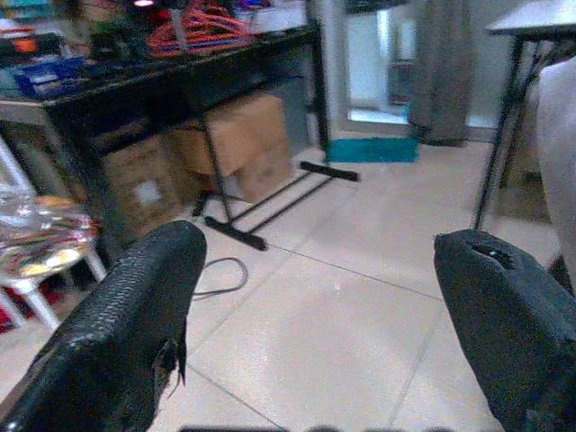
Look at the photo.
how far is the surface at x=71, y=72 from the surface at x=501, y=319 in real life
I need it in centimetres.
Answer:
Just about 144.9 cm.
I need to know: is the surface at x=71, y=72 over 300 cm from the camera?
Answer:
no
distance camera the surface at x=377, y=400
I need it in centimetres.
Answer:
Estimated at 86.1 cm.
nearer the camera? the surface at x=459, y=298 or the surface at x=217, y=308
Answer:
It looks like the surface at x=459, y=298 is nearer.
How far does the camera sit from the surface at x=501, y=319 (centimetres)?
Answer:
7.2 cm.
